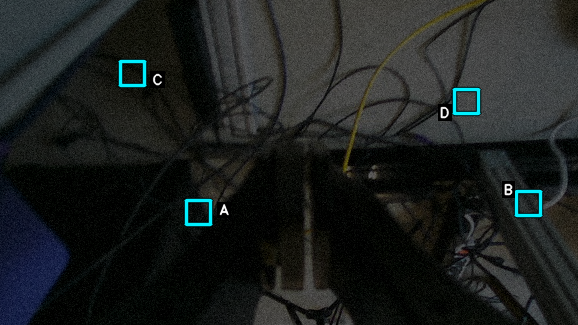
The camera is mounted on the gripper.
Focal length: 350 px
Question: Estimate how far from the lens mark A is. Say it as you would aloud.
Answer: Ninety centimetres.

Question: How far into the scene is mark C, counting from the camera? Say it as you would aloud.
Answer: Sixty-nine centimetres.

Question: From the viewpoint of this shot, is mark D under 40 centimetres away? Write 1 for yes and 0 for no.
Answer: 0

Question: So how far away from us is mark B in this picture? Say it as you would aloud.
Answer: Sixty-four centimetres.

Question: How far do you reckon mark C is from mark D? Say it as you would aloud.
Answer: Sixty-six centimetres.

